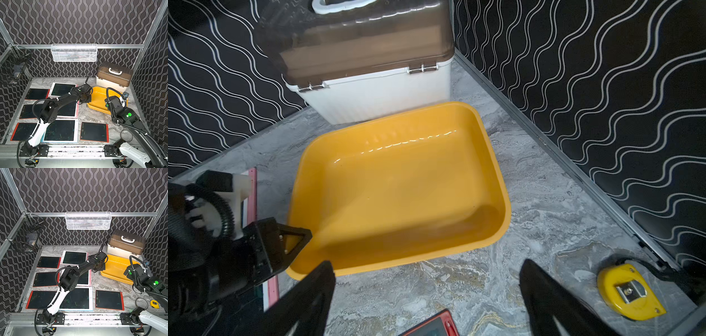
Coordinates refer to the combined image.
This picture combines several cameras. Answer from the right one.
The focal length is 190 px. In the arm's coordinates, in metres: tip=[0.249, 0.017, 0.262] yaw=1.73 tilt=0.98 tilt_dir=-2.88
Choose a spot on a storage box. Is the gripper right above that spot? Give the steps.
Storage box: pixel (400, 186)
Going straight down, the gripper lands at: (453, 276)
Gap right in the picture ≈ -0.101 m
Gap up in the picture ≈ 0.154 m
Picture right, in the arm's axes = (cos(yaw), sin(yaw)) = (cos(1.73), sin(1.73)) = (-0.159, 0.987)
Picture up, in the arm's axes = (-sin(yaw), cos(yaw)) = (-0.987, -0.159)
Move = gap right · picture right + gap up · picture up = -0.101 · (-0.159, 0.987) + 0.154 · (-0.987, -0.159) = (-0.136, -0.124) m
Target = tip + move = (0.249, 0.017) + (-0.136, -0.124) = (0.113, -0.107) m
Distance to move = √((-0.136)² + (-0.124)²) = 0.184 m
Lined up (within 0.02 m)? 0.184 ≥ 0.02, so no
